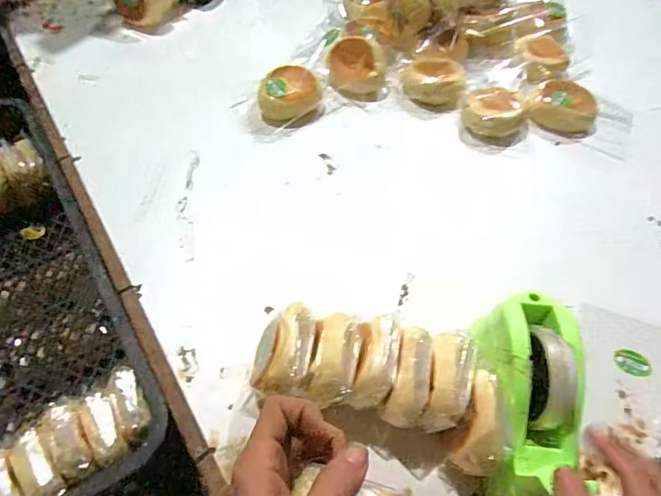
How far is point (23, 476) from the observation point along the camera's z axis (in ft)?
1.524

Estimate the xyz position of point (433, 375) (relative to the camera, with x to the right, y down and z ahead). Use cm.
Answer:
(9.5, 11.7, 40.9)

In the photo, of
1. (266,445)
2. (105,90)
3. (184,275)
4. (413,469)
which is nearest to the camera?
(266,445)

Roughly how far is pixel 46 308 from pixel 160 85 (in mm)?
401

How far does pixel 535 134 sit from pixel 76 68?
0.762 m

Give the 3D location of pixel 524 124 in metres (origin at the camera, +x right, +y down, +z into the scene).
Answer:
(0.303, -0.194, 0.693)

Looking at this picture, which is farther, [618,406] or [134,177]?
[134,177]

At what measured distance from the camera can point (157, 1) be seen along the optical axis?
785 millimetres

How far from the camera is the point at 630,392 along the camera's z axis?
1.606 feet

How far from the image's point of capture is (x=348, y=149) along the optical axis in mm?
660

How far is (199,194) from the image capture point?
60.7cm

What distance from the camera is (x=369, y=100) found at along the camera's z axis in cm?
72.2

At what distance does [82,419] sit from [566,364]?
0.495 metres

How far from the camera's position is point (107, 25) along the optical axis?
810mm

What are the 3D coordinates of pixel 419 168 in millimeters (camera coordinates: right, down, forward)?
(131, -116, 649)

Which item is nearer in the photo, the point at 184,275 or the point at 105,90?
the point at 184,275

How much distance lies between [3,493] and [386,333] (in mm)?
418

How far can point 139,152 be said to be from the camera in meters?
0.651

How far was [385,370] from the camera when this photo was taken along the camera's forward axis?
415 mm

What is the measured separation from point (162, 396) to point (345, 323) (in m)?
0.210

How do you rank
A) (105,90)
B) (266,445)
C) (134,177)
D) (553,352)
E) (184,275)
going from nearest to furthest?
(266,445) → (553,352) → (184,275) → (134,177) → (105,90)

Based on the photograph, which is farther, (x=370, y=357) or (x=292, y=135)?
(x=292, y=135)

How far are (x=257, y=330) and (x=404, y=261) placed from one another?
0.201 m
